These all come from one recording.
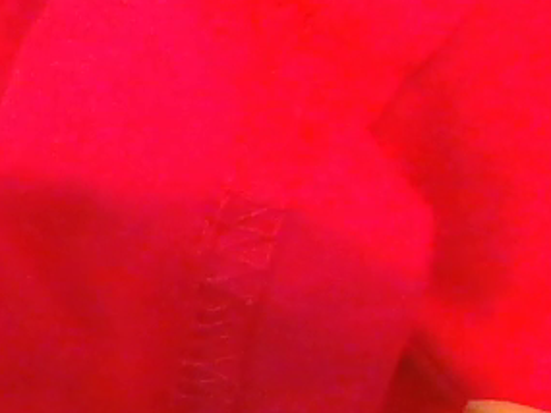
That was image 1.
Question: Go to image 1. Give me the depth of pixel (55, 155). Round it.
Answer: 8 cm

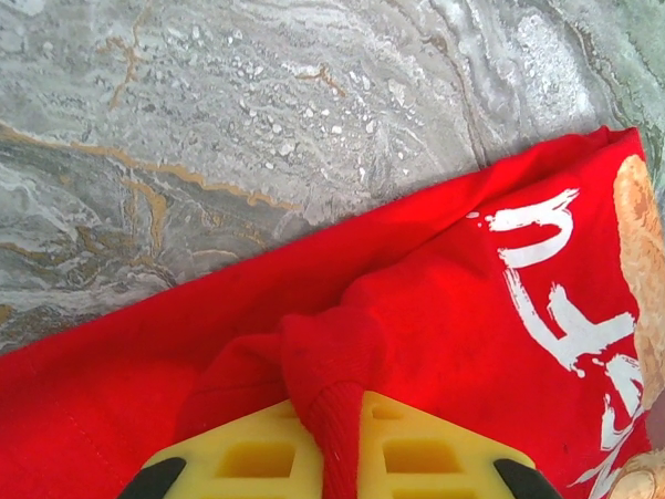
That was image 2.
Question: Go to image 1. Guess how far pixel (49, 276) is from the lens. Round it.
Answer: 9 cm

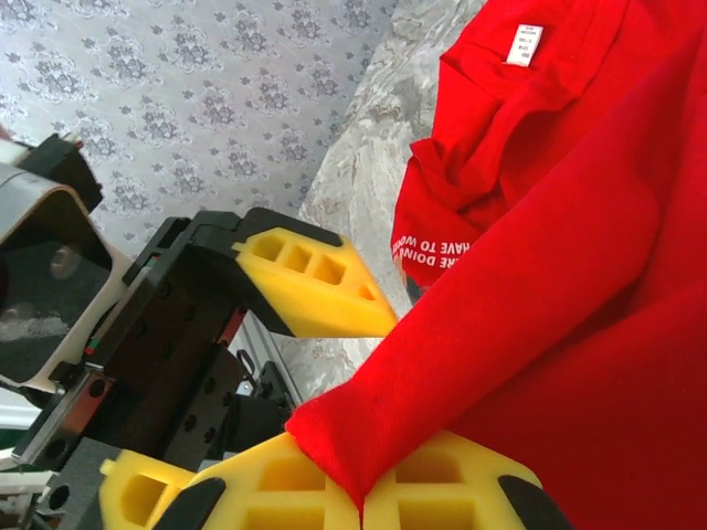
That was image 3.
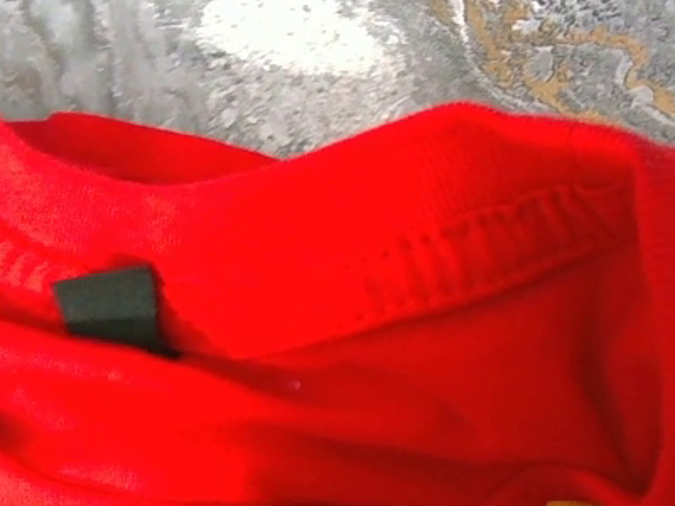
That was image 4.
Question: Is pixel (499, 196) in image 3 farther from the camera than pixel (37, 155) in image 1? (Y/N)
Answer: Y

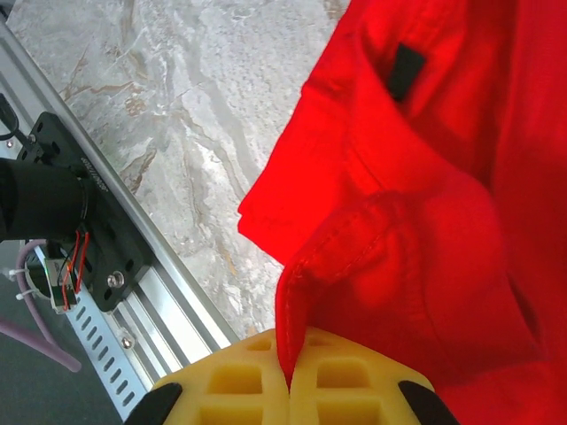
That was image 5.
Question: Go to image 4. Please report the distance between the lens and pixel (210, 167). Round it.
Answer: 13 cm

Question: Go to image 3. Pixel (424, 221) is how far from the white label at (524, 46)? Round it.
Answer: 17 cm

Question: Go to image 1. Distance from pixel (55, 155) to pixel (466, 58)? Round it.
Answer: 5 cm

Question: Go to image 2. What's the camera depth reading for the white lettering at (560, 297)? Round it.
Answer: 20 cm

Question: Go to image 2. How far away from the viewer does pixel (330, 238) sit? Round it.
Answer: 16 cm

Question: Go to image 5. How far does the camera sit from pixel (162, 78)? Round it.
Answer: 27 cm

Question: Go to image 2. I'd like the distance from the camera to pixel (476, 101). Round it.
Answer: 20 cm

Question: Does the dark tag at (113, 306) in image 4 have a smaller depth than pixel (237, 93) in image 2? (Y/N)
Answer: Y

